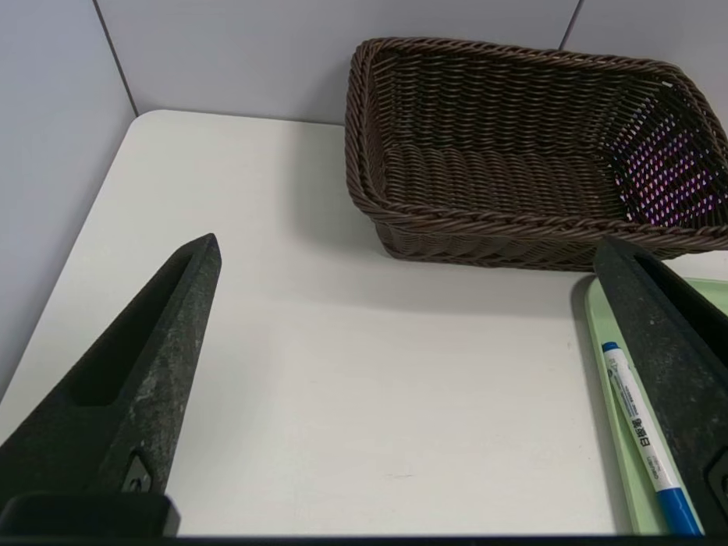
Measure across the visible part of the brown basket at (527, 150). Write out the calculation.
True size: about 19.1 cm
Edge pixels: (543, 268), (561, 51)
Size in the image = sqrt((561 - 543)^2 + (268 - 51)^2) = 218 px
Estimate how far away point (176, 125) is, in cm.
50.8
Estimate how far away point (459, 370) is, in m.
0.379
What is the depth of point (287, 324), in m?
0.391
